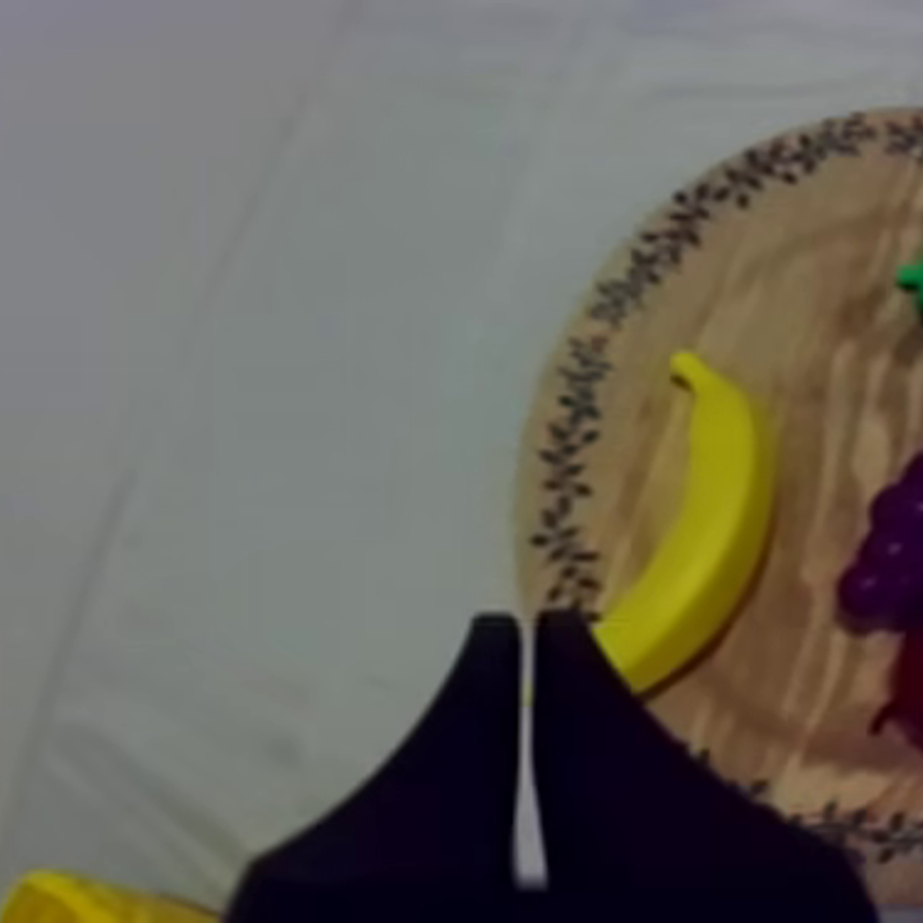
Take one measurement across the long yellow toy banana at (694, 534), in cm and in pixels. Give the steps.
Physical span ≈ 12.3 cm
Edge pixels: (652, 685), (737, 387)
Span in the image = sqrt((737 - 652)^2 + (685 - 387)^2) = 310 px
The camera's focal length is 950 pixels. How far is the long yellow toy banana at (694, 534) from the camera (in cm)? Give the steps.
Depth = focal length * physical span / span in the image = 950 * 12.3 / 310 = 37.7 cm
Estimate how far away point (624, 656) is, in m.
0.344
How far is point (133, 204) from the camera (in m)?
0.531
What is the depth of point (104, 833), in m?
0.512
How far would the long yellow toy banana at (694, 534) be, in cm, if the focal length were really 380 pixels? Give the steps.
Depth = focal length * physical span / span in the image = 380 * 12.3 / 310 = 15.1 cm
